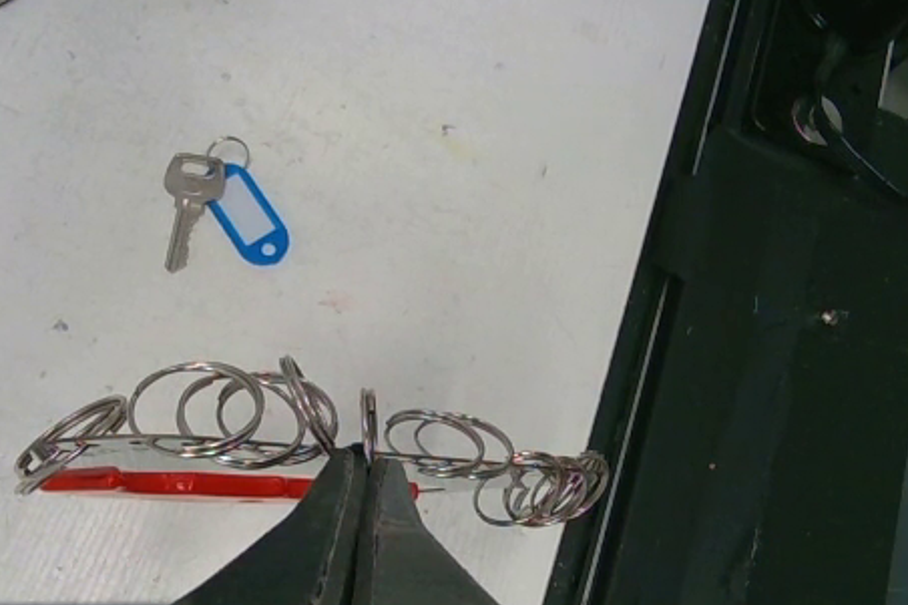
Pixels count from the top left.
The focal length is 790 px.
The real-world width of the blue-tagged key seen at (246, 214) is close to 2.2 centimeters.
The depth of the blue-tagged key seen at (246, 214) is 33.4 centimeters.
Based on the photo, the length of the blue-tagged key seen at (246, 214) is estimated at 4.0 centimeters.
